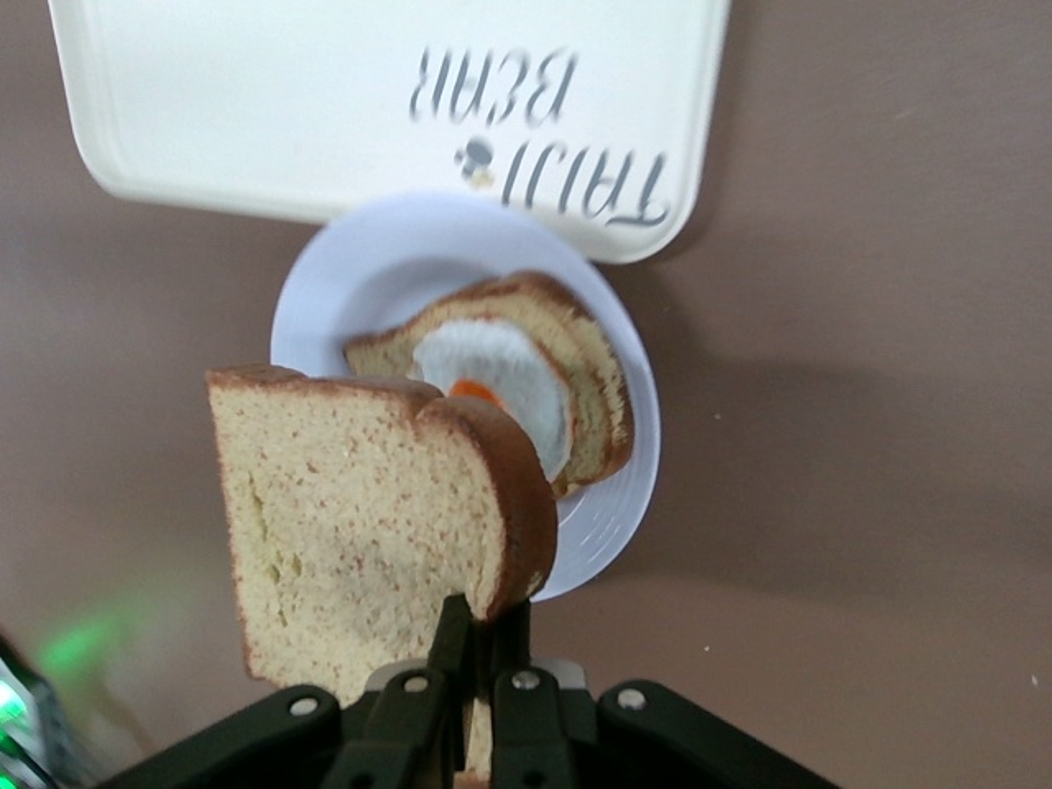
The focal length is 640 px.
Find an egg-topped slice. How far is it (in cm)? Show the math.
Location: (495, 380)
Endpoints: (438, 329), (571, 433)
Apparent size = √((571 - 438)² + (433 - 329)²) = 169 px
True size ≈ 7.5 cm
Depth = focal length × true size / apparent size = 640 × 7.5 / 169 = 28.4 cm
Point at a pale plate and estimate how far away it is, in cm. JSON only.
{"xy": [615, 502], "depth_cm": 30.0}
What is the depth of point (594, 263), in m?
0.302
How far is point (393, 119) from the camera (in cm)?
31.6
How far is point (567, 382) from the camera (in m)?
0.266
